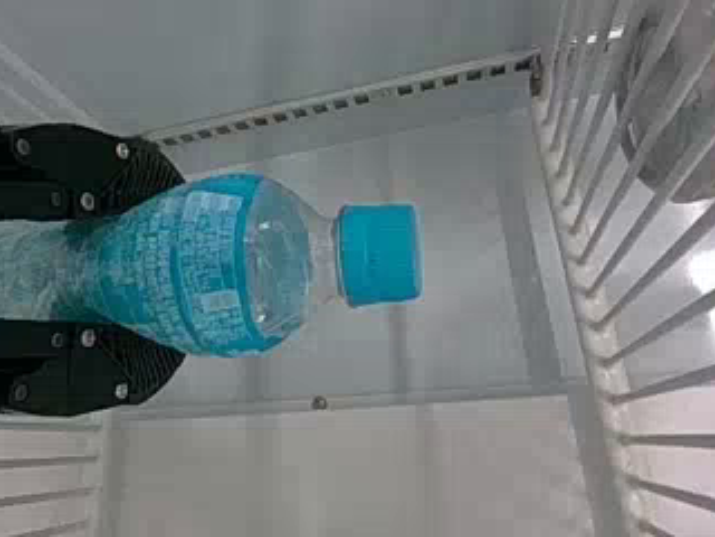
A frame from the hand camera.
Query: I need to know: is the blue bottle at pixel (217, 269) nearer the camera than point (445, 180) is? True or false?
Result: True
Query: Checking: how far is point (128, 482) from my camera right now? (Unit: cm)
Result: 28.4 cm
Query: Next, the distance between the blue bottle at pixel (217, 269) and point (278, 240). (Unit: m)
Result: 0.016 m
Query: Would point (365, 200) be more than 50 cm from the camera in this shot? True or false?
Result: False
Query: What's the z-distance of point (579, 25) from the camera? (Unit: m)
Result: 0.235 m
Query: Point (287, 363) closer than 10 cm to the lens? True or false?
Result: False
